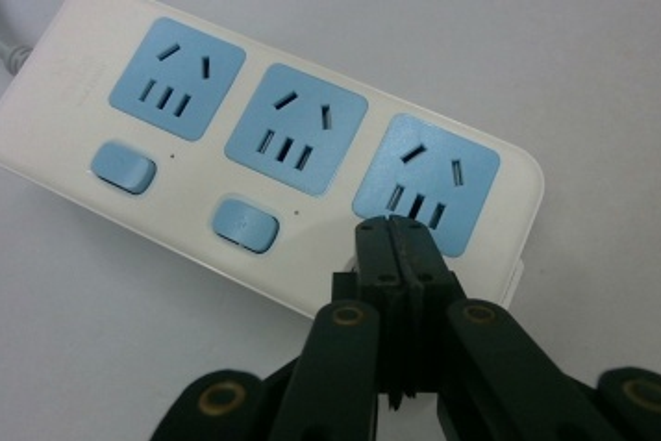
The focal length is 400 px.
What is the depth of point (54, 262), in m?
0.15
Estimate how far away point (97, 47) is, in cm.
12.9
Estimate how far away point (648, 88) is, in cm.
15.5
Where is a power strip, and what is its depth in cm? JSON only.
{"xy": [221, 143], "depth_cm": 12.1}
